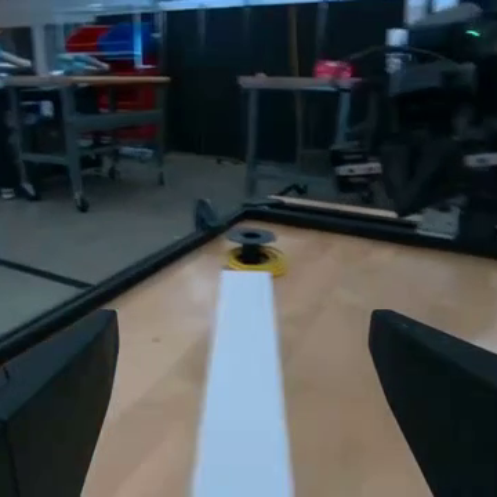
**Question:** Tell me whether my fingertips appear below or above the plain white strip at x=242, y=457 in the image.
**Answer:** Above

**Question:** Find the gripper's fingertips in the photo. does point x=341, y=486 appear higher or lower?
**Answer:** Lower

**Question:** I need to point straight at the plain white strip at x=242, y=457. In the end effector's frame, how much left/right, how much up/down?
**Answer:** 5 mm to the right, 111 mm down

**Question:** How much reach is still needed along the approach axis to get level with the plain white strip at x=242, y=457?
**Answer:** About 71 mm

